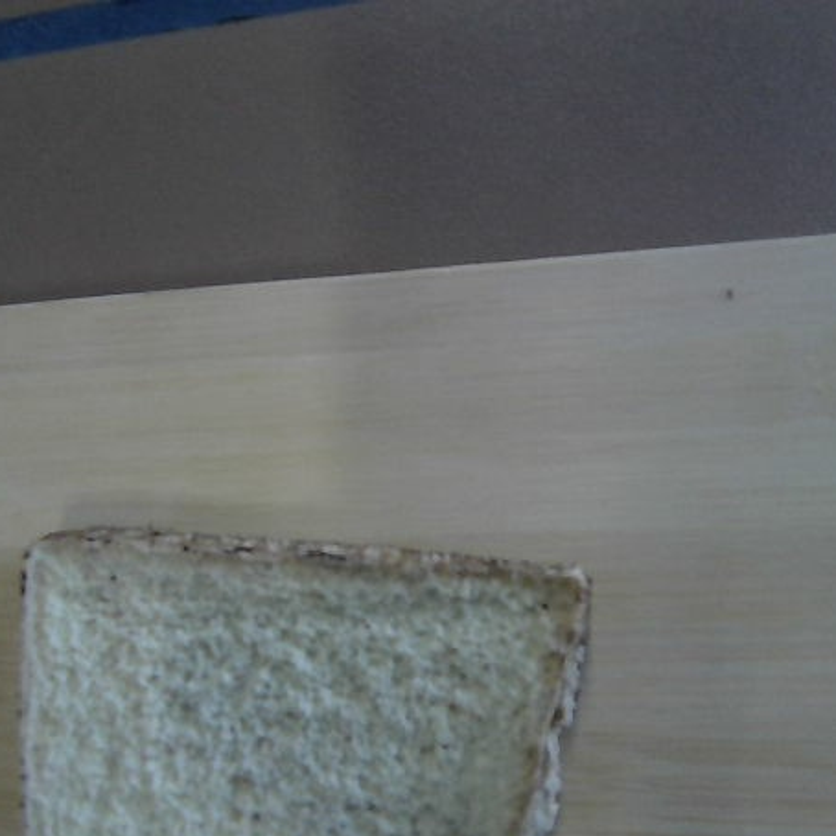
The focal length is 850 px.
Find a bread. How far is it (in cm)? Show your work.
Location: (255, 709)
Edges: (23, 706), (571, 706)
Size in pixels = 571 − 23 = 548 px
Physical size ≈ 11.0 cm
Depth = focal length × physical size / size in pixels = 850 × 11.0 / 548 = 17.1 cm
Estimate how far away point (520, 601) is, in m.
0.159
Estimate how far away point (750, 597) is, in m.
0.161
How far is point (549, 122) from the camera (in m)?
0.185
